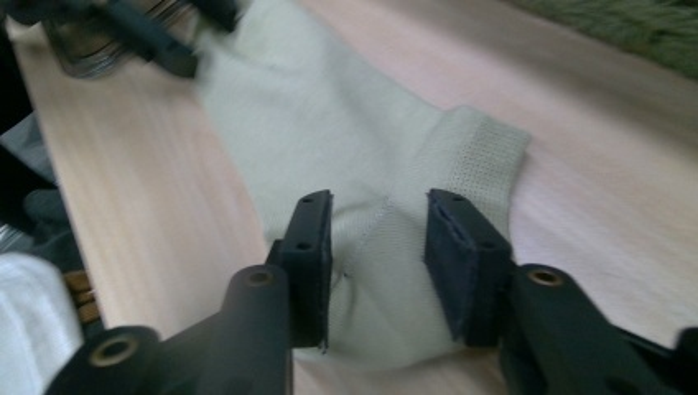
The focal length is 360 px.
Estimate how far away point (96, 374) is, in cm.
5.0
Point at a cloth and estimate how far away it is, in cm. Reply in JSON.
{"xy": [323, 127], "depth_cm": 14.5}
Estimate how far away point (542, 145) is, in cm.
11.5
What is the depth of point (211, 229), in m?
0.141
